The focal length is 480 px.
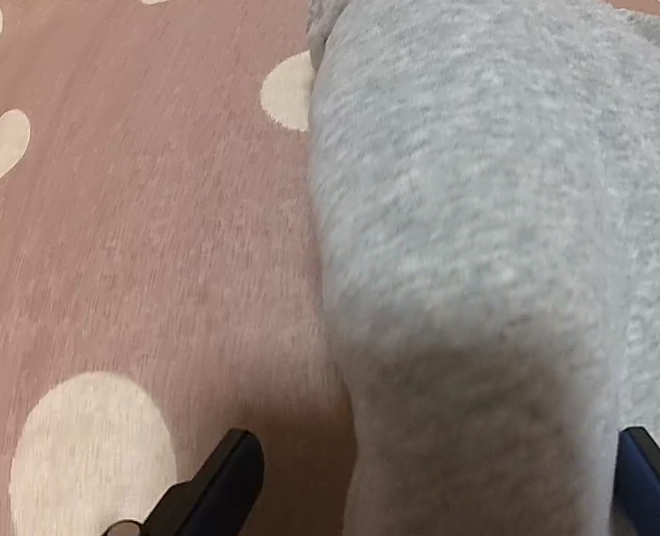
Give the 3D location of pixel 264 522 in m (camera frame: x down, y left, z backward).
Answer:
(0.061, 0.019, -0.104)

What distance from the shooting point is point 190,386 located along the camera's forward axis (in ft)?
0.399

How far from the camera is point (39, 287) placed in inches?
5.72

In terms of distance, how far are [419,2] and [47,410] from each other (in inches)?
5.96

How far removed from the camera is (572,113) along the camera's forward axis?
97mm

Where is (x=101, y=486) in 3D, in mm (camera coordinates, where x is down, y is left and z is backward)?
(55, 64, -107)

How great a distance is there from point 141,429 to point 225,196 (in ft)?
0.261

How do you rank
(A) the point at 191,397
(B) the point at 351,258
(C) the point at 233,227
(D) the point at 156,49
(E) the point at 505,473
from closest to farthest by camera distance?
(E) the point at 505,473, (B) the point at 351,258, (A) the point at 191,397, (C) the point at 233,227, (D) the point at 156,49

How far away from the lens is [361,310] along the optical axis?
0.286ft

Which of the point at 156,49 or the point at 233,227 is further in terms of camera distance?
the point at 156,49

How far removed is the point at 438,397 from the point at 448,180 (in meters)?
0.040

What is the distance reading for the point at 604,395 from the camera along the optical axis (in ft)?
0.243

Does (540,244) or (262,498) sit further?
(262,498)

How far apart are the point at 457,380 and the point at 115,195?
142mm

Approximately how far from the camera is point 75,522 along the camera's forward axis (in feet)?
0.331

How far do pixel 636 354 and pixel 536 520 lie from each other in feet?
0.218

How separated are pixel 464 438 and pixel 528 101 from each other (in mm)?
72

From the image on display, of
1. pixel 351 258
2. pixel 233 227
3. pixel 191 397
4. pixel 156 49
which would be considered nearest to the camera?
pixel 351 258

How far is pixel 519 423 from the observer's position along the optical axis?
70mm

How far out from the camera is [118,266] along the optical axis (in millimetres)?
144

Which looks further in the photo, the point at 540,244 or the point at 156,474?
the point at 156,474

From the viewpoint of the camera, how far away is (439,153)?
0.294 feet

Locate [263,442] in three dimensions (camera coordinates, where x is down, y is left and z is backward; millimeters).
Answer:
(43, 18, -115)
